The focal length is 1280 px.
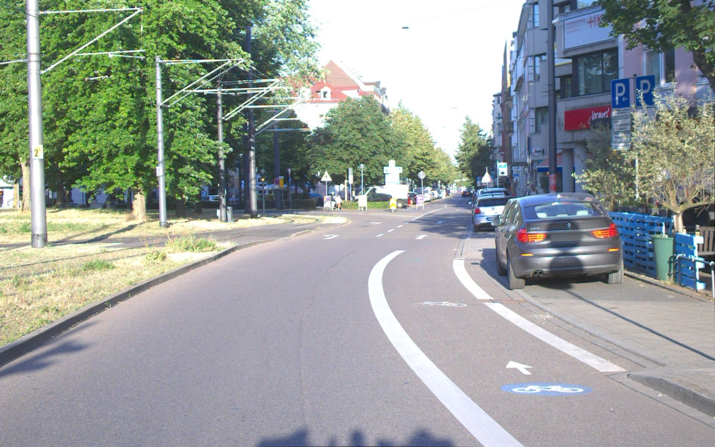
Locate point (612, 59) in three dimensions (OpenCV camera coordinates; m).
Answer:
(11.92, -7.38, 59.25)

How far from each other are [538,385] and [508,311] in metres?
6.79

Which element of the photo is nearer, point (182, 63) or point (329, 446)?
point (329, 446)

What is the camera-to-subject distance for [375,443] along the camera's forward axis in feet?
26.2

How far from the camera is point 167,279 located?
72.5ft

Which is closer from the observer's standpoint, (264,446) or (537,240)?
(264,446)

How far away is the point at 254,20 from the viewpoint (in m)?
61.5

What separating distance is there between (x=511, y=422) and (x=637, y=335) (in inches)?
225

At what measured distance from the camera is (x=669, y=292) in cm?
1900

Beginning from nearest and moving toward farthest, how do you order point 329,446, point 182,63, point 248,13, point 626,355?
point 329,446
point 626,355
point 182,63
point 248,13

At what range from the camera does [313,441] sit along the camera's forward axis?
813 centimetres

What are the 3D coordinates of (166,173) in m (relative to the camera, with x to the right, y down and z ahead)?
(-8.55, -2.05, 57.73)

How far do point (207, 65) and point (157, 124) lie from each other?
3976mm

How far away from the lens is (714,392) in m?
9.56

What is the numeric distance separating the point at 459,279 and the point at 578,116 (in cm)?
3699

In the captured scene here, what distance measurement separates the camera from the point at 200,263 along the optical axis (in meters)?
25.8

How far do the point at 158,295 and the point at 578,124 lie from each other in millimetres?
42001

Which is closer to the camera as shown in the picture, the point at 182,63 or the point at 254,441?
the point at 254,441

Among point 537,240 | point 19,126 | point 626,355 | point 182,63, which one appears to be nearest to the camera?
point 626,355

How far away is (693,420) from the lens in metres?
8.91

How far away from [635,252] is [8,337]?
594 inches

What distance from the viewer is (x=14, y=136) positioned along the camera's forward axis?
66.3m

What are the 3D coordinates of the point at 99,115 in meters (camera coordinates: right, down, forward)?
(-11.43, -4.59, 56.95)
